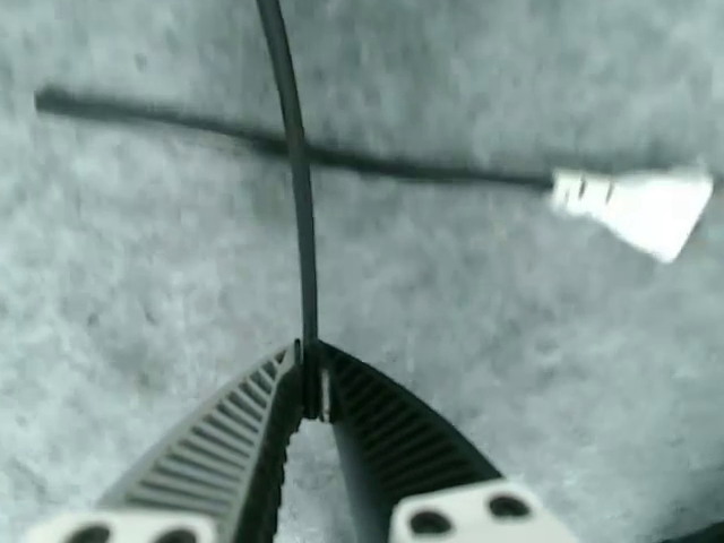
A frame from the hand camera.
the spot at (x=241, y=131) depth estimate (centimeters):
11.4
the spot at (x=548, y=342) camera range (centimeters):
14.8
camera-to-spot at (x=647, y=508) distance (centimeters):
20.0
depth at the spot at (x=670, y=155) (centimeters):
11.3
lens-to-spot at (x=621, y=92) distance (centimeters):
10.5
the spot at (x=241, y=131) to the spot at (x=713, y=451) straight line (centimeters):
18.7
